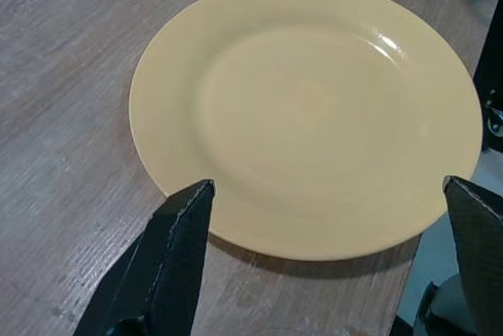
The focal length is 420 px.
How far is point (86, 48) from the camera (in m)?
0.272
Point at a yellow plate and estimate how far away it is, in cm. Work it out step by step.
Pixel: (308, 95)
Endpoints: (130, 119), (479, 119)
Size in the image = 479 - 130 = 349 px
True size ~ 19.7 cm
Depth = focal length * true size / size in the image = 420 * 19.7 / 349 = 23.7 cm
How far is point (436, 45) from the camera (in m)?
0.272
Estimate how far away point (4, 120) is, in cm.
23.9
